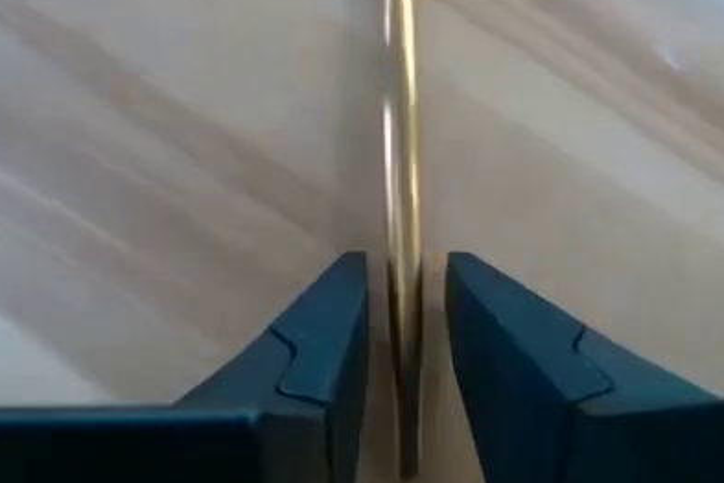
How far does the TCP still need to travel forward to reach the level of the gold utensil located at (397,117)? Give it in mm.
28 mm
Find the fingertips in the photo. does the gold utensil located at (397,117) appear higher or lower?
higher
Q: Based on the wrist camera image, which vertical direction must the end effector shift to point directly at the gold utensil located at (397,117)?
up
